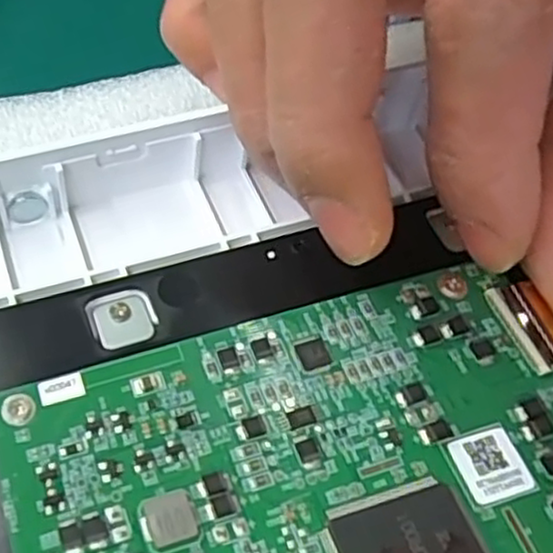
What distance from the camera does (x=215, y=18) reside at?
124 mm

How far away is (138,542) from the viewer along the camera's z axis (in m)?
0.103

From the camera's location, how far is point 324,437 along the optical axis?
0.117 meters

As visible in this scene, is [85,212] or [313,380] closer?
[313,380]

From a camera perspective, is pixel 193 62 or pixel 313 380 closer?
pixel 313 380

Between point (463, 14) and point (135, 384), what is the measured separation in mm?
74

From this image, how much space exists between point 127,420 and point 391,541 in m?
0.043

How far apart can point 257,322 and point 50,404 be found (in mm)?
38

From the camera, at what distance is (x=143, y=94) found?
17.0cm

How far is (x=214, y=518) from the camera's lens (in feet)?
0.351

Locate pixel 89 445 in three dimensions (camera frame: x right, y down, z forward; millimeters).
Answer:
(-29, 26, 109)

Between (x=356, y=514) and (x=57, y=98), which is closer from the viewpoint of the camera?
(x=356, y=514)

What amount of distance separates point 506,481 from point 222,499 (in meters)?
0.044

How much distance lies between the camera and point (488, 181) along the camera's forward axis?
0.121 metres

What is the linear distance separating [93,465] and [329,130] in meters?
0.062

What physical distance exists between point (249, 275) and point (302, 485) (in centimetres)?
4.2

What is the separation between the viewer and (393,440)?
0.119 m

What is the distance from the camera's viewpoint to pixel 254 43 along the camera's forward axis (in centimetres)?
12.2

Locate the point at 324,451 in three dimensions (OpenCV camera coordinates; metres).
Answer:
(0.007, 0.027, 0.116)

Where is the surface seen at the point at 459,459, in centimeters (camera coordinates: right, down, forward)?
(2.8, 2.9, 11.9)

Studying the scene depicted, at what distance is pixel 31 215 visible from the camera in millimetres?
141
